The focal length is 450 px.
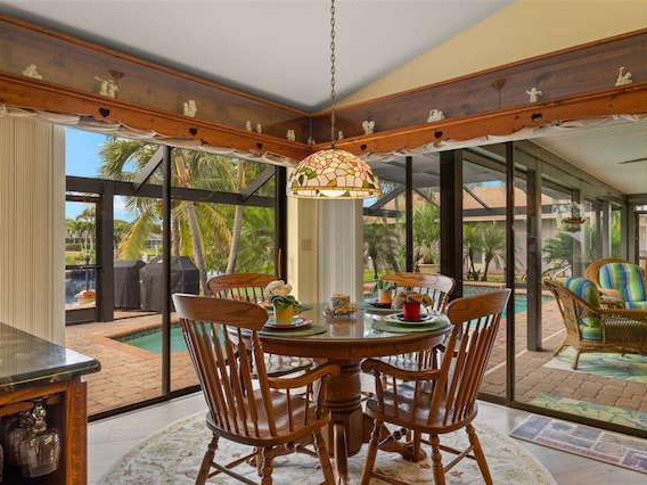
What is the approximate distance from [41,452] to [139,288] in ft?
8.57

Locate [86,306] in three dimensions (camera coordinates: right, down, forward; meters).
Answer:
(-1.75, 0.48, 3.36)

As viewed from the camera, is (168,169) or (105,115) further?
(168,169)

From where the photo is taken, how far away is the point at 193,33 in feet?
9.97

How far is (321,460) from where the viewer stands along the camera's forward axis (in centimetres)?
188

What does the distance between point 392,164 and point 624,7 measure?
1.97 meters

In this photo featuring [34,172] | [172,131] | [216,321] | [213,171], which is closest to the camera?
[216,321]

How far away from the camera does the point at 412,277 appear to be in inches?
129

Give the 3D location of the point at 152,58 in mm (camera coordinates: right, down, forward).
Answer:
(-1220, -1310, 3237)

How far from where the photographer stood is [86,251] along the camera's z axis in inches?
129

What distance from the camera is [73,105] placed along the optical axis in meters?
2.74

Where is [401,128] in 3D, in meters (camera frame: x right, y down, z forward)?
(0.65, -0.95, 3.74)

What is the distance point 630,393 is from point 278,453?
2428mm

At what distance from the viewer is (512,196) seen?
11.2 feet

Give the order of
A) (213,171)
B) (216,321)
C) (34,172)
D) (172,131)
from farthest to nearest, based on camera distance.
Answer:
(213,171) → (172,131) → (34,172) → (216,321)

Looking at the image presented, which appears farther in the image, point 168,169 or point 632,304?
point 168,169

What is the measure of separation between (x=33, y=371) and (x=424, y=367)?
2148 millimetres

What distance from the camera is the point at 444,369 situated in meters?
1.84

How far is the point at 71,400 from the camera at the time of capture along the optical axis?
1.11m

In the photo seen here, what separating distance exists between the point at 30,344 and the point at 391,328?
1442 millimetres

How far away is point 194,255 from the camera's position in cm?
379

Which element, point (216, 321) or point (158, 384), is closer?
point (216, 321)

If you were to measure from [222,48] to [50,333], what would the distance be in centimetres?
223
